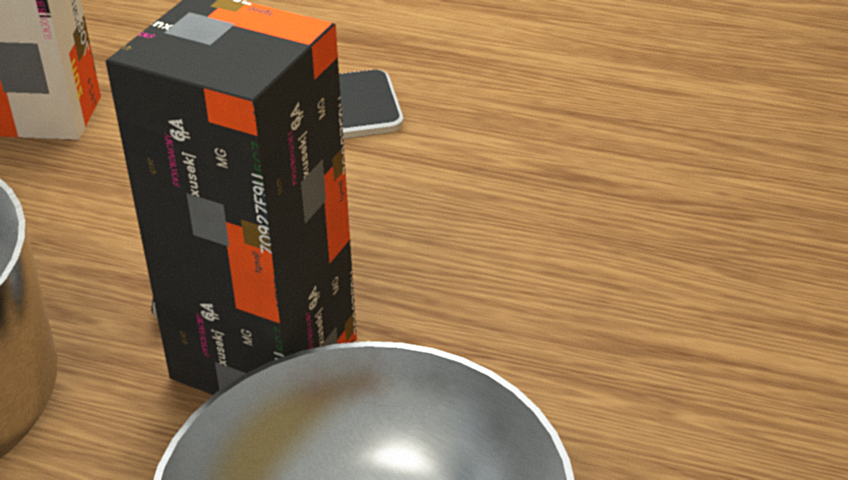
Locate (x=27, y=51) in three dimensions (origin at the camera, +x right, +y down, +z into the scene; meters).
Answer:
(-0.253, -0.120, 0.820)

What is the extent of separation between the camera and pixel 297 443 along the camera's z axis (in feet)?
2.060

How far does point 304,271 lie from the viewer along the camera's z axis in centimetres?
62.5

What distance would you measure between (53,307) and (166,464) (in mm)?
199

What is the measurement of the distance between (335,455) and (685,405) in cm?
18.5

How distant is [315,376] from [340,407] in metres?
0.020

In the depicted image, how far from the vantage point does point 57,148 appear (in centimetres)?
85.6

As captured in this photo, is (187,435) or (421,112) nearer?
(187,435)

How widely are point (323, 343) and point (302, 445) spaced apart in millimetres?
63

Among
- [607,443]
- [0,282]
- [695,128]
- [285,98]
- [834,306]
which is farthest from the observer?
[695,128]

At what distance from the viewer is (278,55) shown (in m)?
0.562

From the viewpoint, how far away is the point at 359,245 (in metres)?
0.774

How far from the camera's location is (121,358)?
703mm

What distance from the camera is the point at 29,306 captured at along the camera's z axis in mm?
642

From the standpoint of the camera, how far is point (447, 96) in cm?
89.7

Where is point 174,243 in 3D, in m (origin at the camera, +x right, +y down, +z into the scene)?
(-0.120, 0.002, 0.617)

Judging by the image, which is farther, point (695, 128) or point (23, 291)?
point (695, 128)
